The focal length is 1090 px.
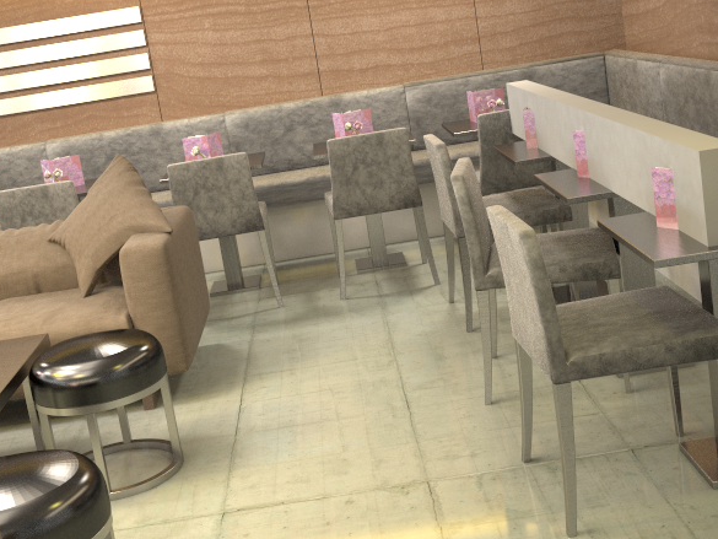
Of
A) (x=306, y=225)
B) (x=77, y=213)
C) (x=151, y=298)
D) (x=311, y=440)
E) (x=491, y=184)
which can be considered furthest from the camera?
(x=306, y=225)

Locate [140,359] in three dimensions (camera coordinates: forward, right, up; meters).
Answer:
(3.29, -0.66, -0.27)

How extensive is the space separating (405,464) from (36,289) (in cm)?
188

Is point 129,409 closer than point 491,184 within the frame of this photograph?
Yes

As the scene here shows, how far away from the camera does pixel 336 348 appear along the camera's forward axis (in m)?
4.43

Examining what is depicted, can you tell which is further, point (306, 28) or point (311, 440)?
point (306, 28)

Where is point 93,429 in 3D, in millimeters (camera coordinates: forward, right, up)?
(3244, -791, -475)

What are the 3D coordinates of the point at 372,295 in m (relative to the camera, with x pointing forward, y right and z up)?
(5.13, 0.06, -0.12)

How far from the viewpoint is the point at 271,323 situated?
4919mm

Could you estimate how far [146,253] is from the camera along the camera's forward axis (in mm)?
3868

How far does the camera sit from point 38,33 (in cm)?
621

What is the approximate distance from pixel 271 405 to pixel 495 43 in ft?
10.7

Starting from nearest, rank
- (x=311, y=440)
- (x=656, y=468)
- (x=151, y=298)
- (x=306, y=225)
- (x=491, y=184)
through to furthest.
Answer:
(x=656, y=468) < (x=311, y=440) < (x=151, y=298) < (x=491, y=184) < (x=306, y=225)

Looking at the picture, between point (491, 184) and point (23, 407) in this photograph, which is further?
point (491, 184)

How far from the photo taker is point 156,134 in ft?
20.4

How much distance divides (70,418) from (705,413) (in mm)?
2261

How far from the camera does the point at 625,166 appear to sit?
319 centimetres

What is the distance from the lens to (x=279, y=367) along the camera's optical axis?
4295mm

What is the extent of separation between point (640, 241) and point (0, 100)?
463cm

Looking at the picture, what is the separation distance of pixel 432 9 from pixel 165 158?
1.79 metres

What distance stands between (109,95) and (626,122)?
3.91m

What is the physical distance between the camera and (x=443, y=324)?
14.8 ft

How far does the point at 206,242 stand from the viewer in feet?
20.0
